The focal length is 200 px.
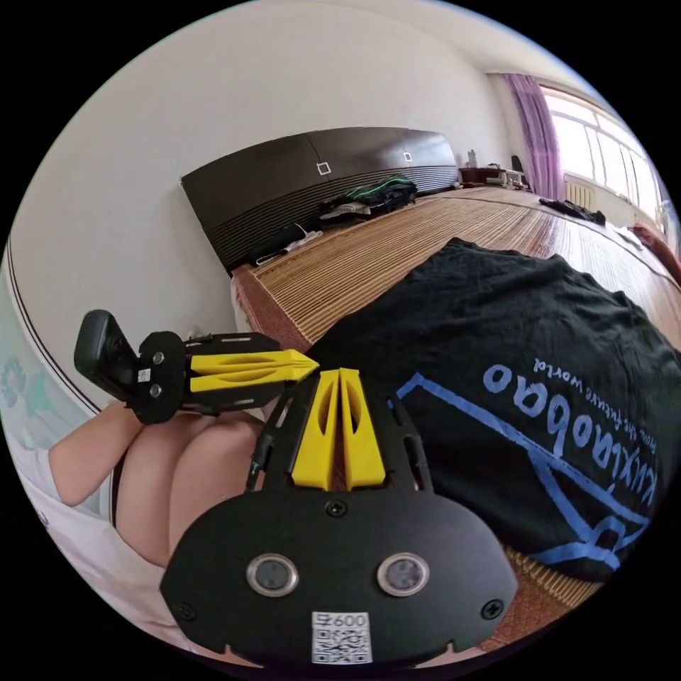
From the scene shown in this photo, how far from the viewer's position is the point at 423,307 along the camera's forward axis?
38.4cm

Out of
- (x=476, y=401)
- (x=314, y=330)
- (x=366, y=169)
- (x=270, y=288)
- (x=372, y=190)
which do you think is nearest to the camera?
(x=476, y=401)

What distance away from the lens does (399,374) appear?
302 mm

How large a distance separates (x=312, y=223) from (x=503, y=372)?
166.2cm

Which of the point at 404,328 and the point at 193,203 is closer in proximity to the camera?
the point at 404,328

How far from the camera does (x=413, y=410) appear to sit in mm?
254

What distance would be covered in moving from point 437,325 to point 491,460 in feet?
0.791

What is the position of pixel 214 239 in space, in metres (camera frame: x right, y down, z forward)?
(-0.922, -0.808, 1.168)

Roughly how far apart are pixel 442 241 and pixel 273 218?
127.2 centimetres

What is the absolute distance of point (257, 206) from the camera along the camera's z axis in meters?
1.198

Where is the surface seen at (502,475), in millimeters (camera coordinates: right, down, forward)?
(181, 140, 153)

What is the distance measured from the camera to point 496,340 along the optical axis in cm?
27.6

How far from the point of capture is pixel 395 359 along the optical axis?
0.322 m

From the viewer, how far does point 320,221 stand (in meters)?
1.342

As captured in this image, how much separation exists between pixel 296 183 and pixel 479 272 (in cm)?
156.5

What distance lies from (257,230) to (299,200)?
412mm

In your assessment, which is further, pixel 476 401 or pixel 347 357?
pixel 347 357

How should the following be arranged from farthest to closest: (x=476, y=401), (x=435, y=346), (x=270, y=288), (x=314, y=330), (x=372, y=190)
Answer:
(x=372, y=190), (x=270, y=288), (x=314, y=330), (x=435, y=346), (x=476, y=401)

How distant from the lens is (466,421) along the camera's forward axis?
0.215 meters

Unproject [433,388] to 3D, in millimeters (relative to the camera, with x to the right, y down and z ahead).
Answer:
(133, 55, 266)

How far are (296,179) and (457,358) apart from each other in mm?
1746

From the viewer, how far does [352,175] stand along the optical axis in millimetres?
1406

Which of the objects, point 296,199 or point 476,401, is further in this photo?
point 296,199
